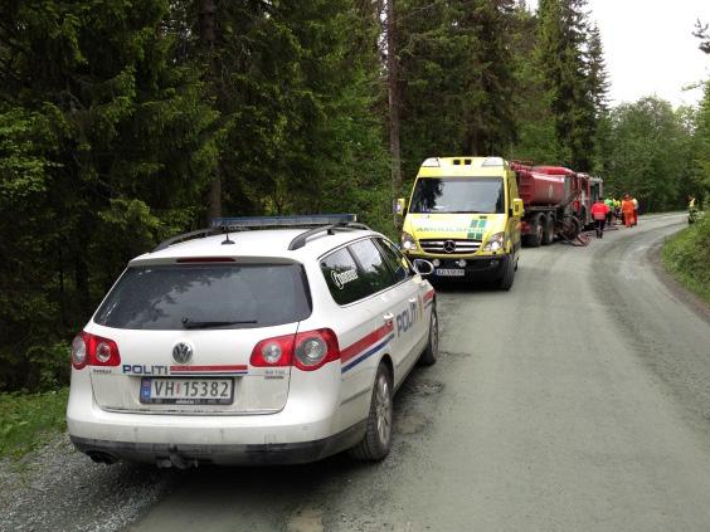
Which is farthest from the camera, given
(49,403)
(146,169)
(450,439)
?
(146,169)

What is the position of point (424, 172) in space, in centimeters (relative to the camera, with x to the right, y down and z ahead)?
(148, -197, 1431)

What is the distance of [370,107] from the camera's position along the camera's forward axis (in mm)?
26727

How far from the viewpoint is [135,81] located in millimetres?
9856

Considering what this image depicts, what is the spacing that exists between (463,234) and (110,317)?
9.16m

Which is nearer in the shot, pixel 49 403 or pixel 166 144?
pixel 49 403

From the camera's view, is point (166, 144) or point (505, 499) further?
point (166, 144)

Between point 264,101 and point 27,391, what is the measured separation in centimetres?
699

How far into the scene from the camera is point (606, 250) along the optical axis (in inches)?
953

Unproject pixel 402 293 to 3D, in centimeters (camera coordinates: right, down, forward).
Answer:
(43, 25, 611)

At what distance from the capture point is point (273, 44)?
13239 mm

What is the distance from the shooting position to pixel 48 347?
9.52 meters

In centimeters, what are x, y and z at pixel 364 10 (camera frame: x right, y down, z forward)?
(36, -949, 2522)

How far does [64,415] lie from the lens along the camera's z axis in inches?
244

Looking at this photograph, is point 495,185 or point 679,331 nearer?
point 679,331

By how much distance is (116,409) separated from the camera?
4.21 meters

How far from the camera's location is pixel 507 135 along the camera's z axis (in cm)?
3310

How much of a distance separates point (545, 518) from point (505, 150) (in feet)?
106

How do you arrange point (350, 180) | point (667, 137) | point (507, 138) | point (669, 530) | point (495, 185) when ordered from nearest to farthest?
point (669, 530) < point (495, 185) < point (350, 180) < point (507, 138) < point (667, 137)

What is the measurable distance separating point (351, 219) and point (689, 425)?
11.4 feet

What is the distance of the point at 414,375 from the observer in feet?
23.9

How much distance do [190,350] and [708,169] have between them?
28473 millimetres

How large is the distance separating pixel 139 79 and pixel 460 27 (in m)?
23.2
